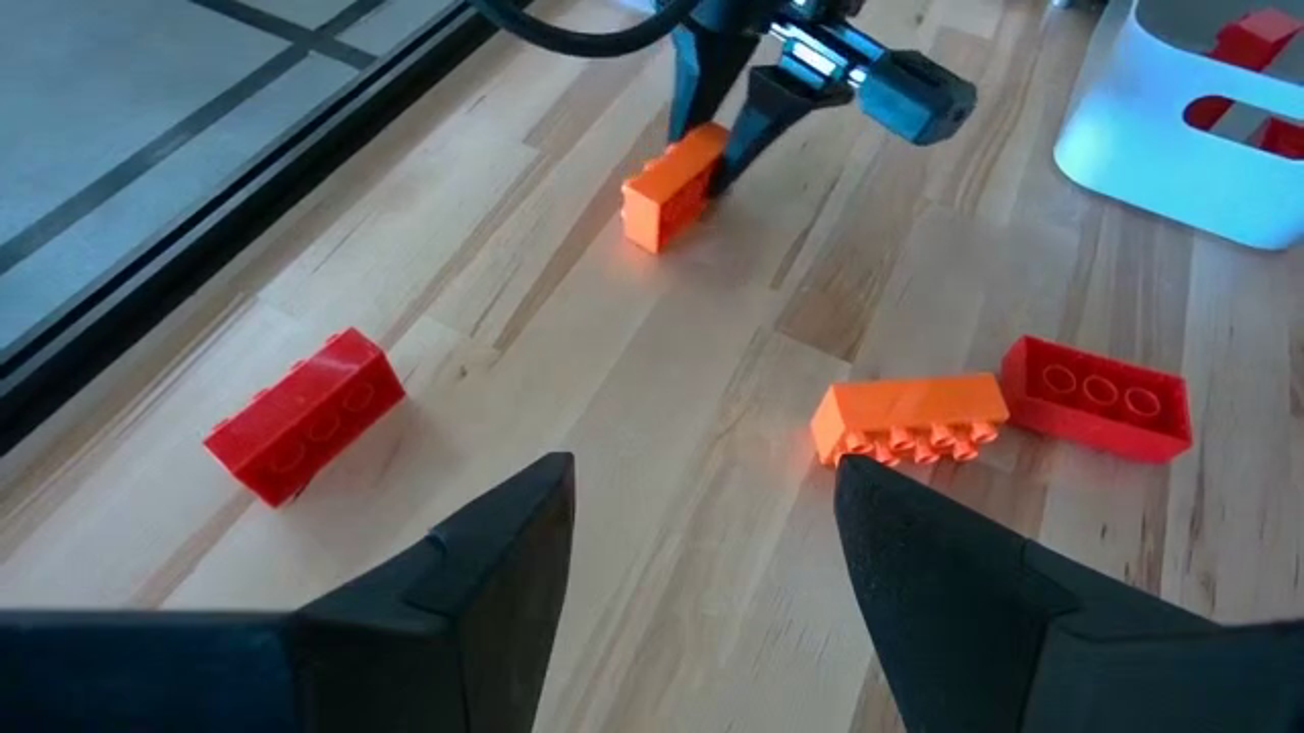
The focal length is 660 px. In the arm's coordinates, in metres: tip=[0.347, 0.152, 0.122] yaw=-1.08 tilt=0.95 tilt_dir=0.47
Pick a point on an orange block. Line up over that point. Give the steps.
Orange block: pixel (921, 420)
Where the gripper would land: (680, 651)
Offset right in the image: about 0.087 m
Offset up in the image: about 0.075 m
Image right, in the arm's axes = (cos(yaw), sin(yaw)) = (cos(-1.08), sin(-1.08)) = (0.471, -0.882)
Image up, in the arm's axes = (-sin(yaw), cos(yaw)) = (0.882, 0.471)
Move = offset right * image right + offset up * image up = 0.087 * (0.471, -0.882) + 0.075 * (0.882, 0.471) = (0.107, -0.041) m
New position = tip + move = (0.347, 0.152) + (0.107, -0.041) = (0.454, 0.111) m
Distance to move = sqrt(0.107^2 + (-0.041)^2) = 0.115 m
Lined up already (within 0.02 m)? 0.115 >= 0.02, so no
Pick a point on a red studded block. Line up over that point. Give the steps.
Red studded block: pixel (274, 444)
Where the gripper would land: (680, 651)
Offset right in the image: about -0.139 m
Offset up in the image: about 0.061 m
Image right, in the arm's axes = (cos(yaw), sin(yaw)) = (cos(-1.08), sin(-1.08)) = (0.471, -0.882)
Image up, in the arm's axes = (-sin(yaw), cos(yaw)) = (0.882, 0.471)
Move = offset right * image right + offset up * image up = -0.139 * (0.471, -0.882) + 0.061 * (0.882, 0.471) = (-0.012, 0.151) m
New position = tip + move = (0.347, 0.152) + (-0.012, 0.151) = (0.335, 0.303) m
Distance to move = sqrt((-0.012)^2 + 0.151^2) = 0.151 m
Lined up already (within 0.02 m)? 0.151 >= 0.02, so no
